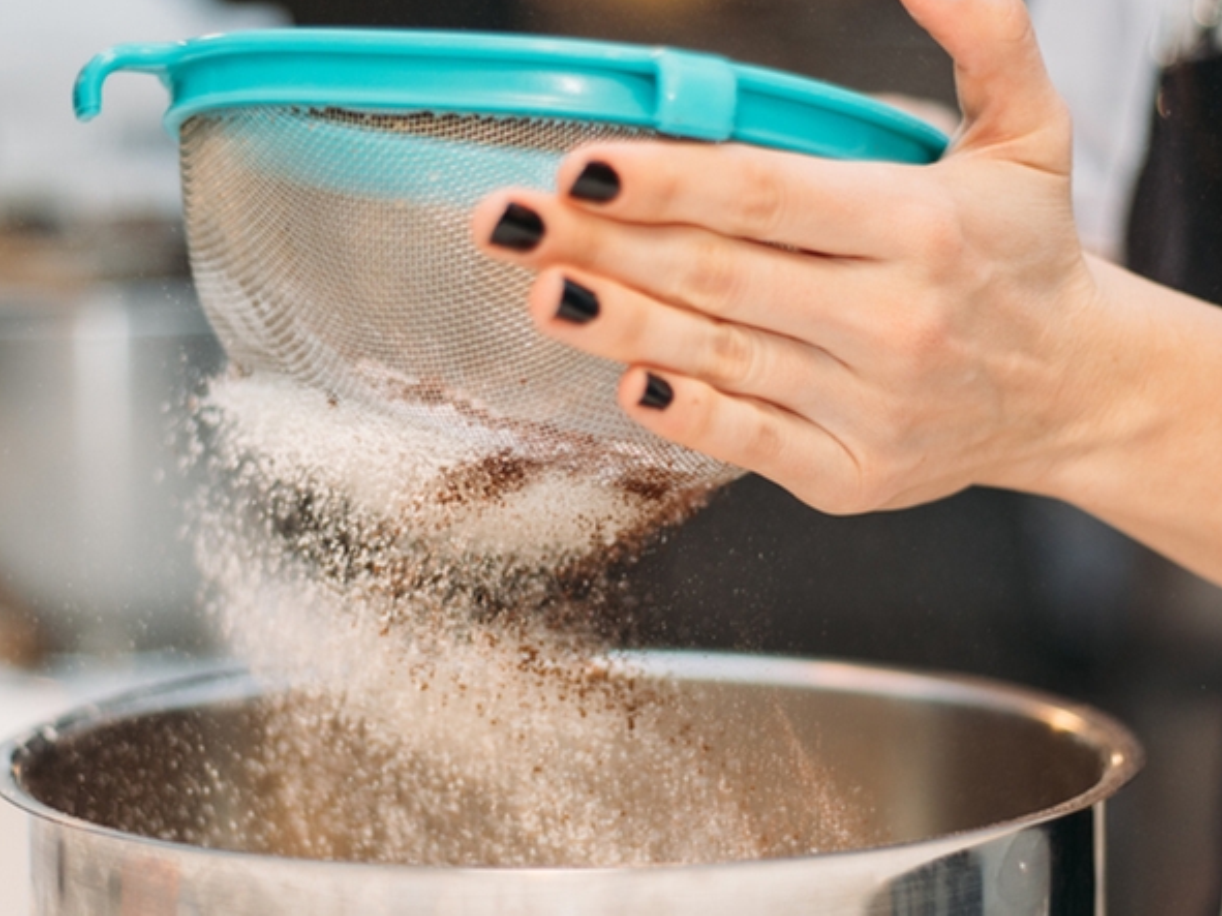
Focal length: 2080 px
- range to the bowl rim at x=660, y=658 (mm): 516
- the flour sieve z-depth (mm): 438
- the surface at x=1113, y=586 vs the surface at x=668, y=300 farther: surface at x=1113, y=586
- camera range to the surface at x=803, y=367 (mm): 416
- range to the surface at x=273, y=276 (mm): 467
- distance the flour sieve at x=402, y=193 to the surface at x=668, y=300 (mm): 71
